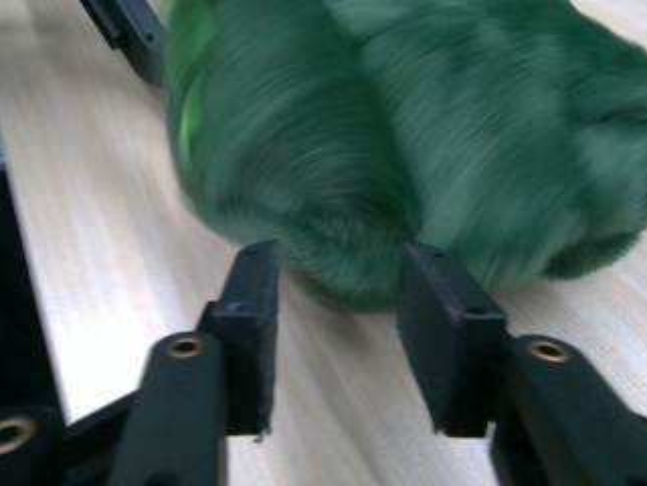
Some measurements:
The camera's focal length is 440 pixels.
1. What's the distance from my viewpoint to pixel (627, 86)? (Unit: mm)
I'd say 120 millimeters.
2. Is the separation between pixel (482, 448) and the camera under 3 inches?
Nope.
